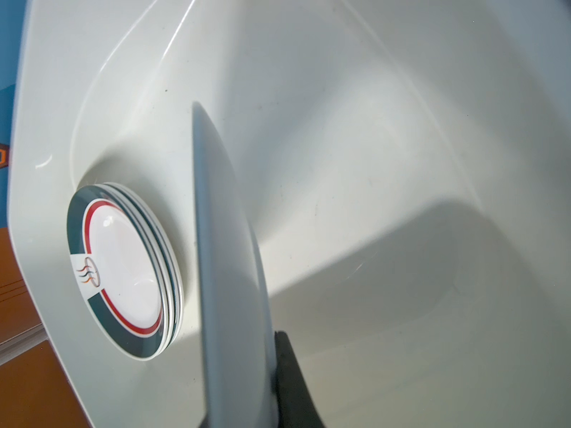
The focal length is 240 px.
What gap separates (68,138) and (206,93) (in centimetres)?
15.7

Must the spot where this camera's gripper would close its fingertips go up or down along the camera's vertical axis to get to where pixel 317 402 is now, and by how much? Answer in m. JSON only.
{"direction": "down", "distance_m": 0.108}

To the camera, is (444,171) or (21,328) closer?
(444,171)

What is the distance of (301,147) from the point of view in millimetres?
167

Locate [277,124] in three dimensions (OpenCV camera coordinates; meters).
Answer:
(-0.007, -0.060, 0.170)

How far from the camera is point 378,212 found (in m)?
0.157

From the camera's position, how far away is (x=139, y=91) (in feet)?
0.691

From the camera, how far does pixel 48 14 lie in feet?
0.441

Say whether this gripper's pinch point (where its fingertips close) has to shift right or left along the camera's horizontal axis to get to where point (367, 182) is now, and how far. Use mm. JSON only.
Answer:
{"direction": "right", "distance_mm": 61}

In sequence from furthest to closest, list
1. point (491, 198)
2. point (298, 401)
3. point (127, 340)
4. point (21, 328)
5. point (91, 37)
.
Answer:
point (21, 328) → point (127, 340) → point (91, 37) → point (491, 198) → point (298, 401)

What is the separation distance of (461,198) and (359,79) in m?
0.082

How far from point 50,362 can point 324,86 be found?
991 mm

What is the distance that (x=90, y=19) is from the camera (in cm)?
15.0

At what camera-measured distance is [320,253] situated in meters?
0.182

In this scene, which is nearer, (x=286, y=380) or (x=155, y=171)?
(x=286, y=380)

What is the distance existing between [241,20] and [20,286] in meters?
0.613

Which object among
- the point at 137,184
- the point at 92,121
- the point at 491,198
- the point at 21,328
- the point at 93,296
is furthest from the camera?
the point at 21,328

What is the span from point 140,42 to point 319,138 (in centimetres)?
16.2

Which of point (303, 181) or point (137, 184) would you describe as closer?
point (303, 181)

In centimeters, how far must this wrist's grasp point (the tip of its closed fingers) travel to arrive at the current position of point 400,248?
10.6

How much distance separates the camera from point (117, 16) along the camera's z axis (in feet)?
0.518

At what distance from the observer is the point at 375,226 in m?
0.160

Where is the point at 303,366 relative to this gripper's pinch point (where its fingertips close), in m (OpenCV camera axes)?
(0.026, 0.077, 0.122)

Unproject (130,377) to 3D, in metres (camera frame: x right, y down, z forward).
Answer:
(-0.218, 0.215, 0.321)

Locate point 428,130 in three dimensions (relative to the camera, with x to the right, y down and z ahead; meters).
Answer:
(0.074, -0.042, 0.134)

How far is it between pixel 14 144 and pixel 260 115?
22.9 centimetres

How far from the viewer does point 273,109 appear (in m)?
0.169
